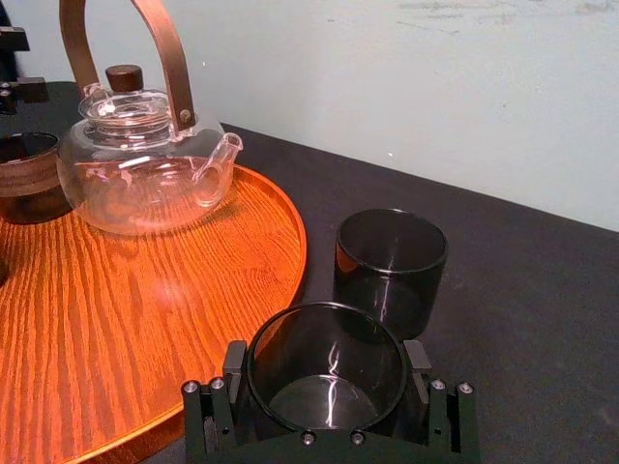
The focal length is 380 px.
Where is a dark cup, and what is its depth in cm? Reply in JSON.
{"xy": [390, 251], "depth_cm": 25.6}
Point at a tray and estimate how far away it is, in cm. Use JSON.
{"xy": [112, 319], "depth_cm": 24.2}
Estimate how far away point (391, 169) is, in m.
0.42
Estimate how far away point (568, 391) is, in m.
0.20
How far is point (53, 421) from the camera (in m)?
0.19
